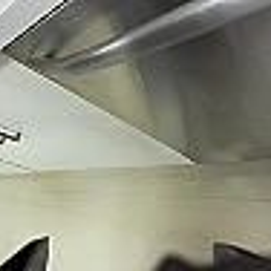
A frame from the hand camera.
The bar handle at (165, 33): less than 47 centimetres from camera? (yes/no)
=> yes
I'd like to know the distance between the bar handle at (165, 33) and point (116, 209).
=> About 104.1 centimetres apart.
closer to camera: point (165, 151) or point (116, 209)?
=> Point (165, 151).
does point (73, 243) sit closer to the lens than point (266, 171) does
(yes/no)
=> no
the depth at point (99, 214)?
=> About 122.9 centimetres.
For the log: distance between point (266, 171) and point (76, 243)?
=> It's about 88.9 centimetres.
